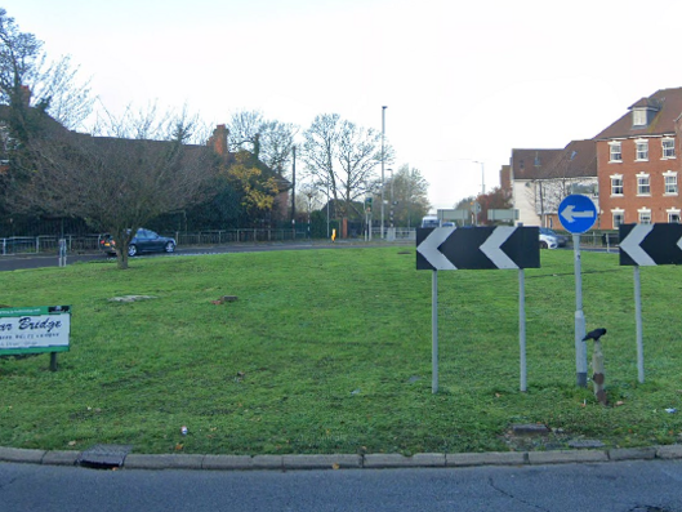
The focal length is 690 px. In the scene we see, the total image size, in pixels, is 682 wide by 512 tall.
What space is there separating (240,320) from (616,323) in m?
7.41

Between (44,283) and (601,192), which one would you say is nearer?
(44,283)

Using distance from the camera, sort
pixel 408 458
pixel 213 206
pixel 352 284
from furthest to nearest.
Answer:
pixel 213 206
pixel 352 284
pixel 408 458

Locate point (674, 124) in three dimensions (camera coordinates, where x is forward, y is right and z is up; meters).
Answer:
(53.49, 27.08, 10.63)

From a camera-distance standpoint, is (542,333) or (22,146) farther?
(22,146)

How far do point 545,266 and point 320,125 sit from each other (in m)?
51.9

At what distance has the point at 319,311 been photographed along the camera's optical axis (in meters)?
14.7

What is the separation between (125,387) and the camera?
946 centimetres

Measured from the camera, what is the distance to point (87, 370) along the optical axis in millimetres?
10344

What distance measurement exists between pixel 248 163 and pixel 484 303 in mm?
50342

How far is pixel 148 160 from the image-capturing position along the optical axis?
81.6 ft

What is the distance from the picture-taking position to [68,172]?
24.6m

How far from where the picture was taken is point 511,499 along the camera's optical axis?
559cm

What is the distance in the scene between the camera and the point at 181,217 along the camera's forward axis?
54.8m

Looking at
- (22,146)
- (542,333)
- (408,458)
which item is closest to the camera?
(408,458)

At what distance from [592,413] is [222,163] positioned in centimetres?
5410

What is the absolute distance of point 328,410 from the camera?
8027 millimetres

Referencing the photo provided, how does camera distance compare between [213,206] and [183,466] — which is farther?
[213,206]

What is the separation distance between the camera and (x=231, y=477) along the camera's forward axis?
20.7ft

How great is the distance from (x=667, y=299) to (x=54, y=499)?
46.3 feet

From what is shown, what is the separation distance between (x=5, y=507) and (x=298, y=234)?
58.7 m

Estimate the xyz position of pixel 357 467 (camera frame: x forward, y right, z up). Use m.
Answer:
(6.46, 0.17, -1.93)

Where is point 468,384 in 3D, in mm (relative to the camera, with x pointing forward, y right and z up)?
(9001, 1687, -1675)
